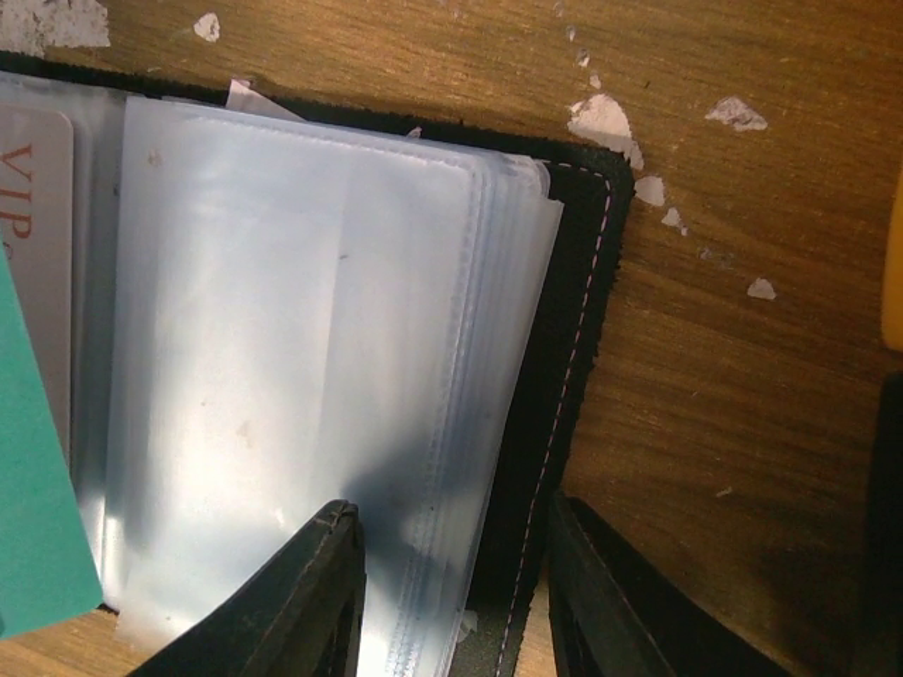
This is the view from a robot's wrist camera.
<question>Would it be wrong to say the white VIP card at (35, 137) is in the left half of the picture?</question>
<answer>No.</answer>
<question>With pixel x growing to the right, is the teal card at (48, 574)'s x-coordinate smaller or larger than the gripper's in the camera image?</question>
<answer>Smaller.</answer>
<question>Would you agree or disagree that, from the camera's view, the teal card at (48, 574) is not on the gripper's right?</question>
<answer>Agree.</answer>
